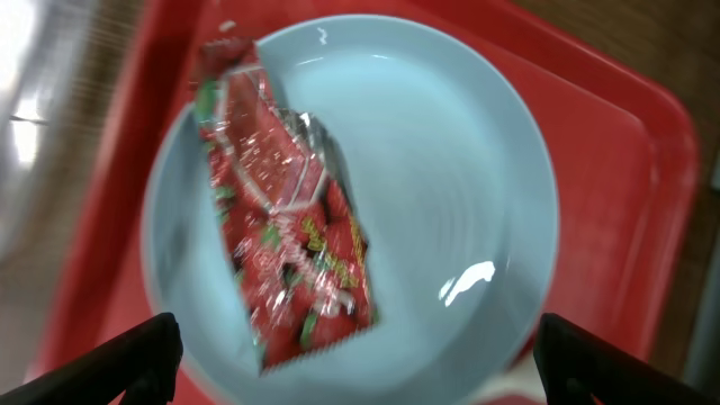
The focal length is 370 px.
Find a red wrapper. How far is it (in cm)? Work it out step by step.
Pixel: (296, 243)
Edges: (234, 39), (327, 347)
Size in pixels = √((327 - 234)² + (347 - 39)²) = 322 px
True size ≈ 13.5 cm
Depth = focal length × true size / size in pixels = 370 × 13.5 / 322 = 15.5 cm
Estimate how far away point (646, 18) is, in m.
0.225
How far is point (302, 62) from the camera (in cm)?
15.8
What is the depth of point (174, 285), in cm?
14.4
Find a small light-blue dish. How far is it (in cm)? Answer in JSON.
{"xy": [425, 117], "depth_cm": 18.0}
